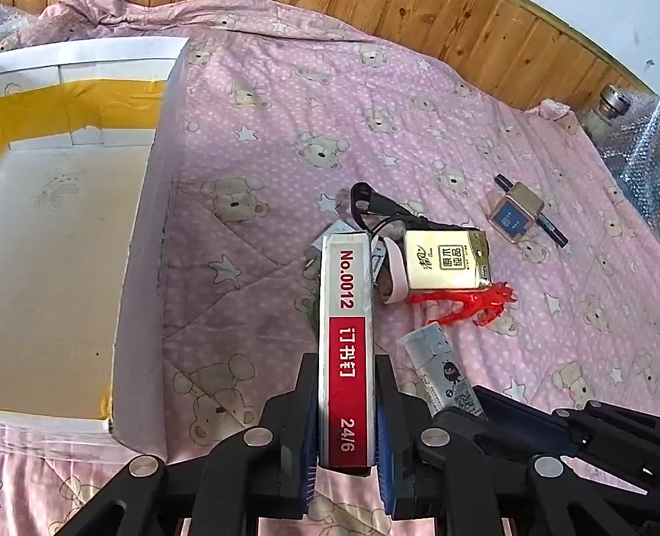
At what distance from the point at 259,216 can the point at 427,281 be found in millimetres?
158

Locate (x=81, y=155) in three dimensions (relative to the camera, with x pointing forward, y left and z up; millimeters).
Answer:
(313, 258, 116)

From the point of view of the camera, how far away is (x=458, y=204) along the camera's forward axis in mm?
414

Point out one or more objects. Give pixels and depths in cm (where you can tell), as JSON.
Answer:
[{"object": "bottle", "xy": [609, 105], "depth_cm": 54.1}, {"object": "black cable", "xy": [382, 212]}, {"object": "open white cardboard container", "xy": [144, 246], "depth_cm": 17.0}]

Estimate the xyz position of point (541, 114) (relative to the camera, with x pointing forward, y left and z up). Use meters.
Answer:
(0.671, -0.457, 0.336)

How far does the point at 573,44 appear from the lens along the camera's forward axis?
0.536m

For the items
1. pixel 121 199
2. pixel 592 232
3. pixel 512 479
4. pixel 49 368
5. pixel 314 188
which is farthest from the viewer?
pixel 592 232

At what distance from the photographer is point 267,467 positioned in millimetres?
74

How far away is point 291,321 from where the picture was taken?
0.918 ft

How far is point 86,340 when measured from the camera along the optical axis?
8.82 inches

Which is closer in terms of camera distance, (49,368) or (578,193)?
(49,368)

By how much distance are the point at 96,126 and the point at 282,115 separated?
0.222 meters

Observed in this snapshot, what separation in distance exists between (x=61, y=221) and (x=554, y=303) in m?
0.505

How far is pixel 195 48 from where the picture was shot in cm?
45.9

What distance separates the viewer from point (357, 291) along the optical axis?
10.6 centimetres

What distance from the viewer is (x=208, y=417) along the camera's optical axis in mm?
221

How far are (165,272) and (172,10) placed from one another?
0.493m

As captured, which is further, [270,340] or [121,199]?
[121,199]
